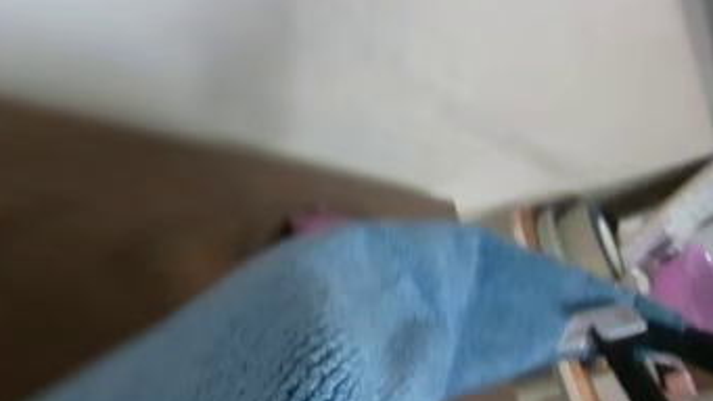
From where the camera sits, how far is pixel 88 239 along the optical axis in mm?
420

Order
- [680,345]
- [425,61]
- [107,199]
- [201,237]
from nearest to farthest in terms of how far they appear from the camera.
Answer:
[680,345]
[107,199]
[201,237]
[425,61]

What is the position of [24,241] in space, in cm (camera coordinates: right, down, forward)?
(-19.4, 2.3, 37.7)

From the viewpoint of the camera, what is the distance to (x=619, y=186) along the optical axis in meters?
1.502

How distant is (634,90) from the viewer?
0.942m

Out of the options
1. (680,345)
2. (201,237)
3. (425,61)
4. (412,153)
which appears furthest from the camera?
(412,153)

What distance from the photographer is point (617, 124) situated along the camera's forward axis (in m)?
1.058

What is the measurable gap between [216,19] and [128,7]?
0.214 ft

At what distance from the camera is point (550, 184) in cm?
129.2

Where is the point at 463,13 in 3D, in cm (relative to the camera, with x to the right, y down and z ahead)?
(8.6, -15.5, 58.5)

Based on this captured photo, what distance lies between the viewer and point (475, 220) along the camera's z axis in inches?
52.78

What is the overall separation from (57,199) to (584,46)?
56.4 cm

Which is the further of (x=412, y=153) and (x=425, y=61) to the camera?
(x=412, y=153)

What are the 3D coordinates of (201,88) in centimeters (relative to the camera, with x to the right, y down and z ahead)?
(-12.3, -8.8, 53.3)

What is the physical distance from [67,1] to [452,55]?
365 millimetres

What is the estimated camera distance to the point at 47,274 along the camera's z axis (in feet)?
1.250

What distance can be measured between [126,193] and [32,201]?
80mm

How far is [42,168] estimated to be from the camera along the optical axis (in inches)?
16.05

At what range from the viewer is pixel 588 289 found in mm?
280

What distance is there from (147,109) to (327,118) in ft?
0.651

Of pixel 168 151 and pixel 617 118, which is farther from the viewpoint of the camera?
pixel 617 118

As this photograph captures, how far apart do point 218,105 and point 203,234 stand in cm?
11.6

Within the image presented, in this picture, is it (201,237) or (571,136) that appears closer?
(201,237)
